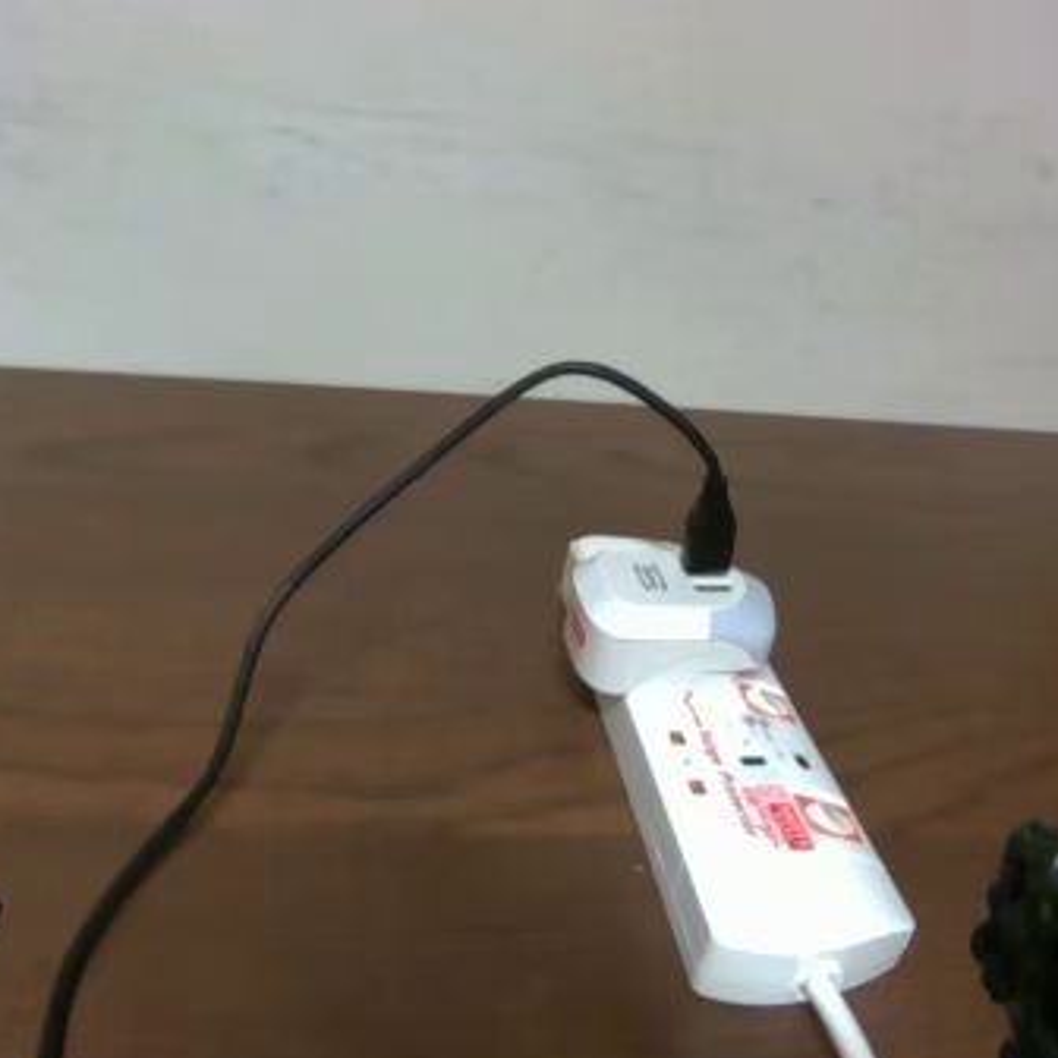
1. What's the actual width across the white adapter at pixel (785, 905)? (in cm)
I'd put it at 6.1cm.
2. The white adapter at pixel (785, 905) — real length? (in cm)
15.1cm end to end.
